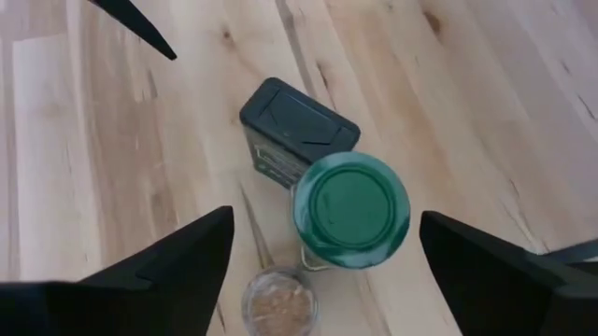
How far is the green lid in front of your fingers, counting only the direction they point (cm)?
0.7 centimetres

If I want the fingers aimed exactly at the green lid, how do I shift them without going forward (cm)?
right 0.9 centimetres, up 0.5 centimetres

